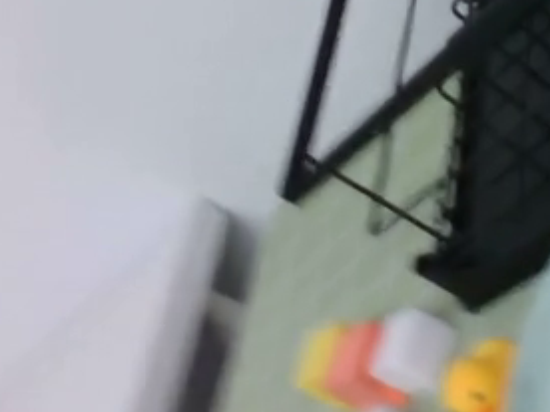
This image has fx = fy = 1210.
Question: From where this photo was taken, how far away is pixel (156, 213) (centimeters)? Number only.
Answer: 109.6

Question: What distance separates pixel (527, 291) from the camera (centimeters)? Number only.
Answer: 59.2

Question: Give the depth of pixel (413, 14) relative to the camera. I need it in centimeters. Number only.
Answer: 86.7

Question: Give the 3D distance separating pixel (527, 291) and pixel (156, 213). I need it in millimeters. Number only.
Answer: 555

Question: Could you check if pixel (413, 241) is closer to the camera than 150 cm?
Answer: yes

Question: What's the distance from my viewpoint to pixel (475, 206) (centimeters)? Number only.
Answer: 66.2

